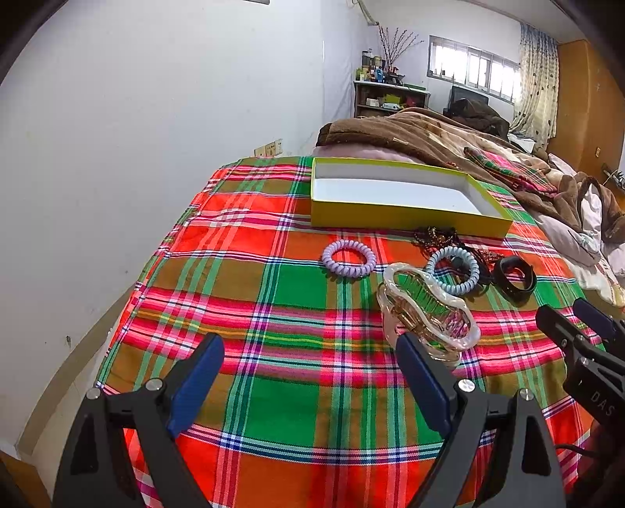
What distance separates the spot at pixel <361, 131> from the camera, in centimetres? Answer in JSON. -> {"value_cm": 53.8}
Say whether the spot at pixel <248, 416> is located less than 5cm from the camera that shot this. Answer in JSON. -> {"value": false}
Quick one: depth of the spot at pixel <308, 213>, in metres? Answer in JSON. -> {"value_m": 0.289}
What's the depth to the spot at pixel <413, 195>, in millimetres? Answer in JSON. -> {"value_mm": 325}
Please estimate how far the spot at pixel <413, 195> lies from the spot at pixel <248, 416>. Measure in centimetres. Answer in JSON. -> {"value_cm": 34.4}
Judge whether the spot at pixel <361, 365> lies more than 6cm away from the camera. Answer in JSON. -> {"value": true}
